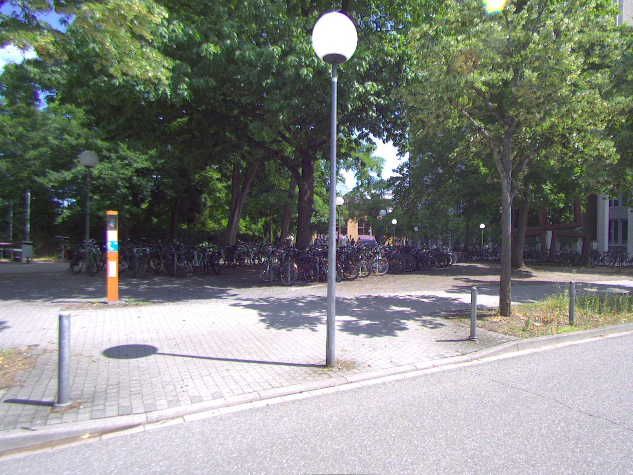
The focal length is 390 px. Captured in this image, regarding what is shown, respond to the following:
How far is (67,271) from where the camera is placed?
12.8 meters

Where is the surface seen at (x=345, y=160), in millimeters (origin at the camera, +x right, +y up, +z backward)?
(2595, 6553, -34596)

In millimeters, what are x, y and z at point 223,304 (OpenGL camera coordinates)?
(-1812, -1265, -7809)

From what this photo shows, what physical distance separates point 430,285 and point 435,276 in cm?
265

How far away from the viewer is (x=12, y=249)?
19226 millimetres

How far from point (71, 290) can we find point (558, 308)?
10.4 metres

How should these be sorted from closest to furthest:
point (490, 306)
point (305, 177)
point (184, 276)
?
point (490, 306) < point (184, 276) < point (305, 177)

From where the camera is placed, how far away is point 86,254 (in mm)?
12858

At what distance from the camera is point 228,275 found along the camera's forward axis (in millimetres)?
12814

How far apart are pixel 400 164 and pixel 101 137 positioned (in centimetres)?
2260

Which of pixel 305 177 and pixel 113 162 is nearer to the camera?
pixel 305 177

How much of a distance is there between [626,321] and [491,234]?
45126 mm

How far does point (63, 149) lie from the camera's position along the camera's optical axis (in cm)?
2170

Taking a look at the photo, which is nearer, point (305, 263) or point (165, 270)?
point (305, 263)

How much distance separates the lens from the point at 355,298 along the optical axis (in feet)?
28.8

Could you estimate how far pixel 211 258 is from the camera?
16.9 m

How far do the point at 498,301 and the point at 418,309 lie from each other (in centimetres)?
156

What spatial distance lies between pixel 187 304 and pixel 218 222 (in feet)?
90.2

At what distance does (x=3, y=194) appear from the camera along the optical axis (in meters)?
24.4

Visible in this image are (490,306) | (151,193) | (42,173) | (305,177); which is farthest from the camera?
(151,193)

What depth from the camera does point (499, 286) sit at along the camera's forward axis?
7.38m

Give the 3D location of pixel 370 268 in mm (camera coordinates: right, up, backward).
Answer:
(2154, -1181, -15227)

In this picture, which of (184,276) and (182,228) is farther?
(182,228)
